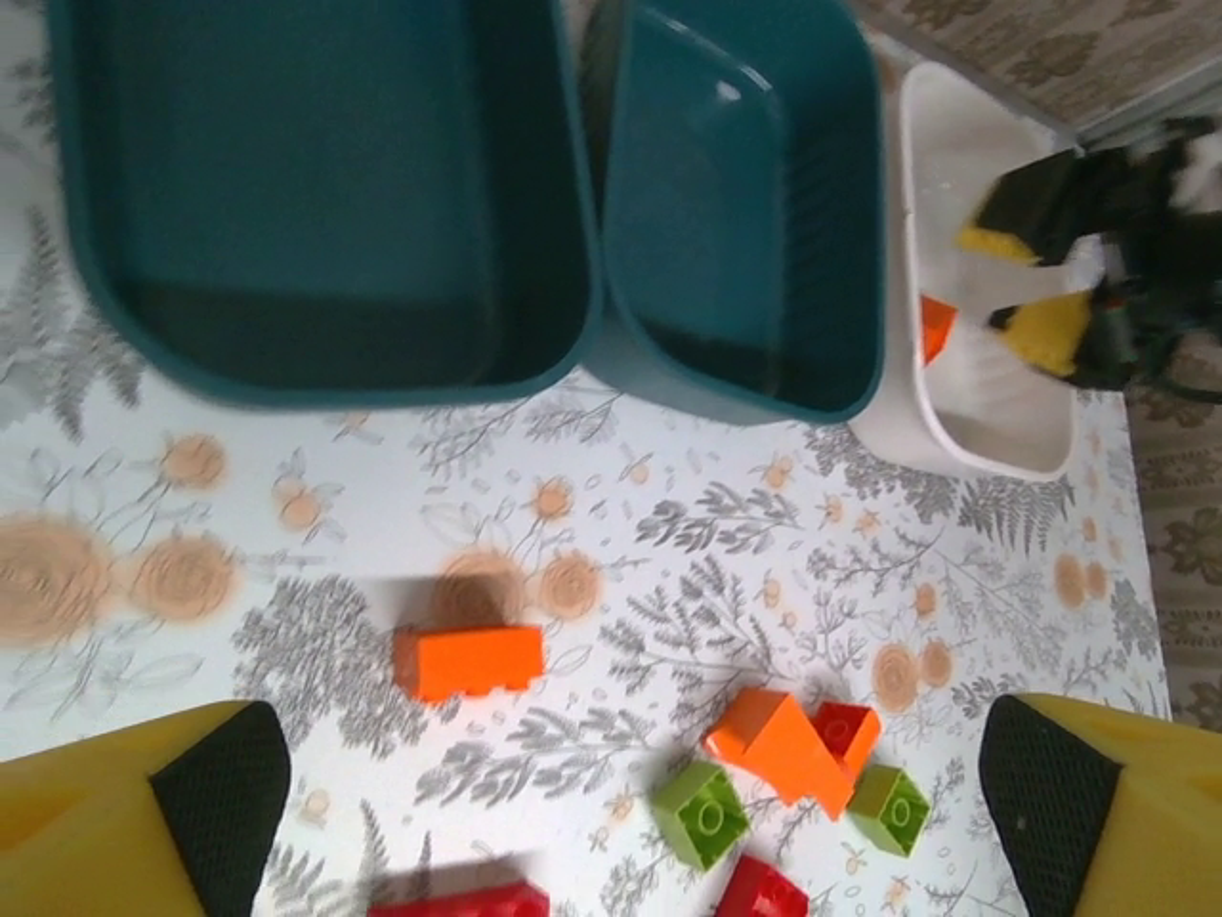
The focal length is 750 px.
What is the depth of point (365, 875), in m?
0.26
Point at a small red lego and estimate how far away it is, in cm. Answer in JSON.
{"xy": [749, 887], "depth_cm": 33.5}
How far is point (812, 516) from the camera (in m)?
0.41
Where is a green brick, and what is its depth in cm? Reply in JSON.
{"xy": [697, 810], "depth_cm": 31.7}
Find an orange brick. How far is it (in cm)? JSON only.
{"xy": [443, 663], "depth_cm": 25.8}
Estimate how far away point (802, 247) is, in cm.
42.2
